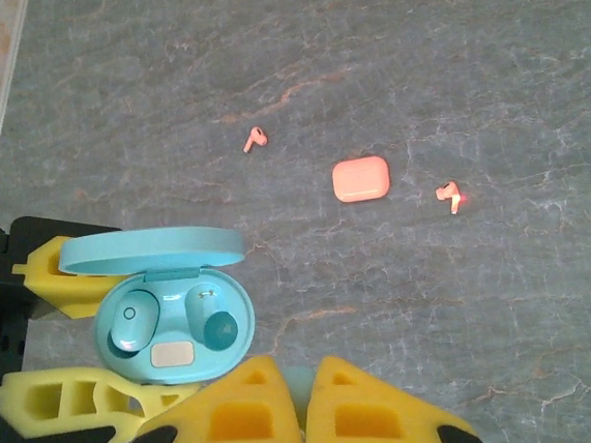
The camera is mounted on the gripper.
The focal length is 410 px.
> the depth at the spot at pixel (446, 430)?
~6.1 cm.
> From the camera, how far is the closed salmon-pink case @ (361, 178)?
~43.1 cm.
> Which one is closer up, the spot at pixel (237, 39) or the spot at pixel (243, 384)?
The spot at pixel (243, 384).
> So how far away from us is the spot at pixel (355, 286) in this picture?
~43.8 cm.
